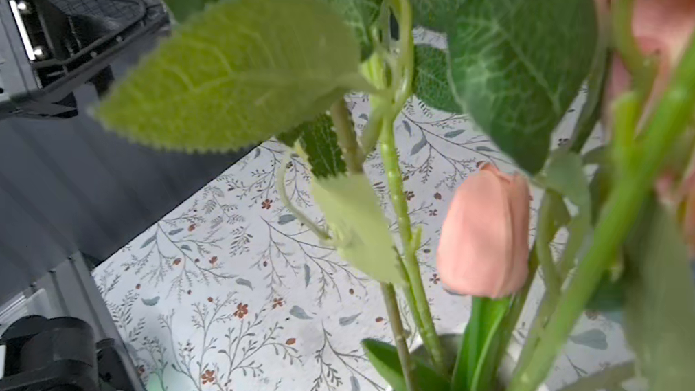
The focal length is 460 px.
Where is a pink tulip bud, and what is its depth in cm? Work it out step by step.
Position in the image: (483, 233)
Edges: (479, 297), (494, 165)
Span in pixels = sqrt((494 - 479)^2 + (297 - 165)^2) = 133 px
Actual span: about 4.6 cm
Distance from the camera = focal length * actual span / span in pixels = 460 * 4.6 / 133 = 15.9 cm
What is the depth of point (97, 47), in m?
0.24
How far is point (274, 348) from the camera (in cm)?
50.9
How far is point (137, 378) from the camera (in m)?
0.53
